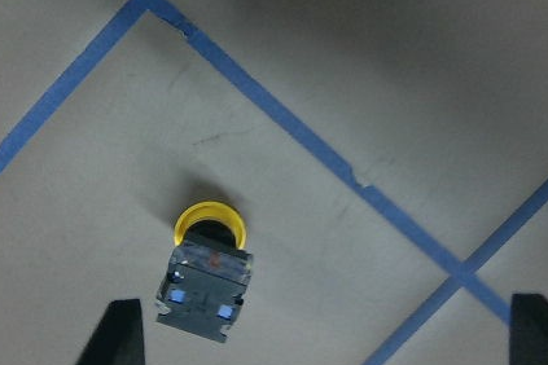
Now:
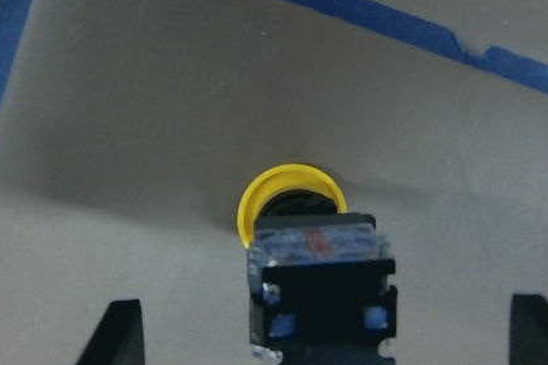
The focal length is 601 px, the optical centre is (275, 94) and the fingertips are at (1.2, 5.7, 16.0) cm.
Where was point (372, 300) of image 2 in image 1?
[227, 302]
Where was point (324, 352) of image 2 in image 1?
[192, 318]
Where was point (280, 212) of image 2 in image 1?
[202, 233]
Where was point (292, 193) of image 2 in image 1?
[214, 223]
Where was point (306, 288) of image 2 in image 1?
[196, 282]
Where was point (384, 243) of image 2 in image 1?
[247, 276]
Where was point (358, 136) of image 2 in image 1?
[269, 204]
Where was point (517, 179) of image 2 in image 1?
[355, 269]
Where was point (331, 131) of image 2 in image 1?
[254, 194]
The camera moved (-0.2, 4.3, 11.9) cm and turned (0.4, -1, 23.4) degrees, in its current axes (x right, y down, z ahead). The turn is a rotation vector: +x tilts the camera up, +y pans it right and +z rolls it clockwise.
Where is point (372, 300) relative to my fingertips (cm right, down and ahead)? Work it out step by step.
Same point in image 1: (227, 302)
Lens distortion: small
Without the rotation = (227, 302) rotated by (-0.4, 1, -23.4) degrees = (325, 306)
Disparity in x = 325 − 372 = -47 px
Pixels from centre = 325 − 275 = 50 px
Depth = (focal length × move right − pixels from centre × move ahead) ÷ disparity = (601 × (-0.2) − 50 × 11.9) ÷ (-47) = (-120.2 − 595) ÷ (-47) = -715.2 ÷ (-47) = 15.2 cm
Right of the camera = (x − centre x) × depth ÷ focal length = (372 − 275) × 15.2 ÷ 601 = 2.5 cm
Down from the camera = (y − centre y) × depth ÷ focal length = (300 − 94) × 15.2 ÷ 601 = 5.2 cm
Offset = (right, down, depth) − fingertips = (2.5, 5.2, 15.2) − (1.2, 5.7, 16.0) = (1.3, -0.5, -0.8) cm
Would the fingertips close on that exact spot? yes
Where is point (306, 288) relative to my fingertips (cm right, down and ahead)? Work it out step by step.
Same point in image 1: (196, 282)
Lens distortion: small
Without the rotation = (196, 282) rotated by (-0.4, 1, -23.4) degrees = (288, 300)
Disparity in x = 288 − 306 = -18 px
Pixels from centre = 288 − 275 = 13 px
Depth = (focal length × move right − pixels from centre × move ahead) ÷ disparity = (601 × (-0.2) − 13 × 11.9) ÷ (-18) = (-120.2 − 154.7) ÷ (-18) = -274.9 ÷ (-18) = 15.3 cm
Right of the camera = (x − centre x) × depth ÷ focal length = (306 − 275) × 15.3 ÷ 601 = 0.8 cm
Down from the camera = (y − centre y) × depth ÷ focal length = (288 − 94) × 15.3 ÷ 601 = 4.9 cm
Offset = (right, down, depth) − fingertips = (0.8, 4.9, 15.3) − (1.2, 5.7, 16.0) = (-0.4, -0.8, -0.7) cm
Would the fingertips close on that exact spot? yes
